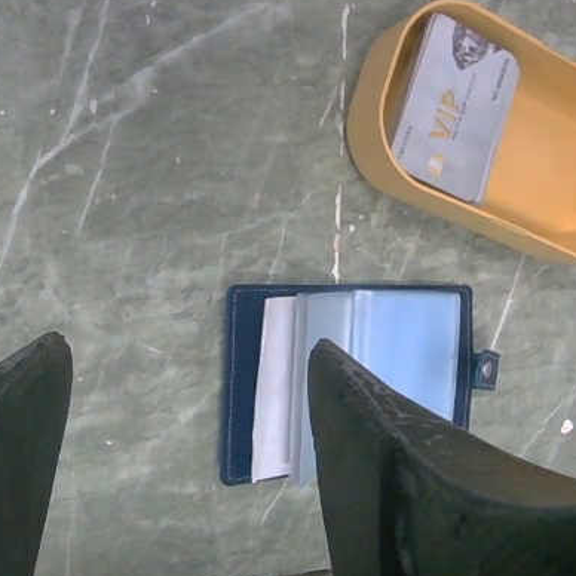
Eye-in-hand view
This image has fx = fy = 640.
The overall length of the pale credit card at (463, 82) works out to 86 mm.
